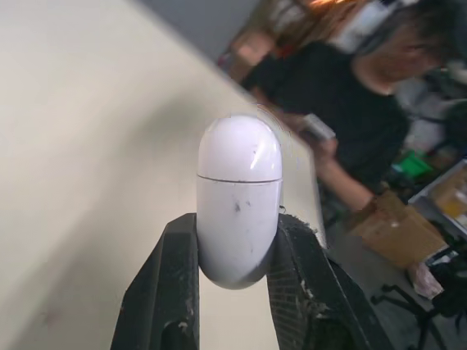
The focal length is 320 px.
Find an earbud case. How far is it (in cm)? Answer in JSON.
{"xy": [239, 197], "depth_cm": 7.3}
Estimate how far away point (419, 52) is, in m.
0.803
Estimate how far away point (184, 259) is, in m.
0.070
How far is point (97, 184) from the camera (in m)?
0.195
